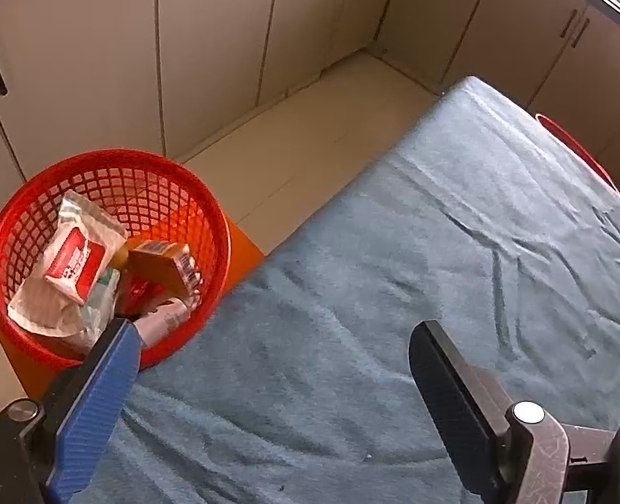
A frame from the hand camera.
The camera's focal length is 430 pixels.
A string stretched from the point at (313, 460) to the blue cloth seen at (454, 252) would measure 0.23m.
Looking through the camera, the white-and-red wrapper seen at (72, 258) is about 0.31m away.
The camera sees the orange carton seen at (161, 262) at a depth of 0.38m.
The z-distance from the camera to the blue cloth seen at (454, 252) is 0.38m.
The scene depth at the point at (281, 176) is 1.32m.
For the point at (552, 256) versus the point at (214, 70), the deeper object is the point at (214, 70).
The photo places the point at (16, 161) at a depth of 0.71m.
